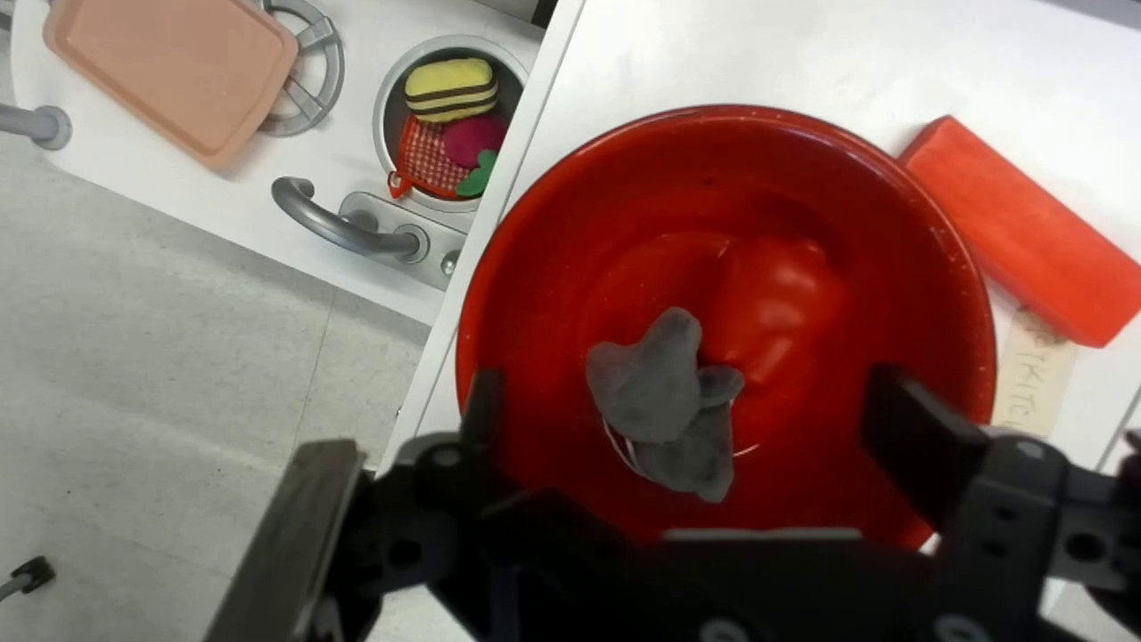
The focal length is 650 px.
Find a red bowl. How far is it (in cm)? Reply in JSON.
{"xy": [543, 276], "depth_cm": 21.1}
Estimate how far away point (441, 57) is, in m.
0.632
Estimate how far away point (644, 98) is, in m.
0.243
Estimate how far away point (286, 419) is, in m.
1.186
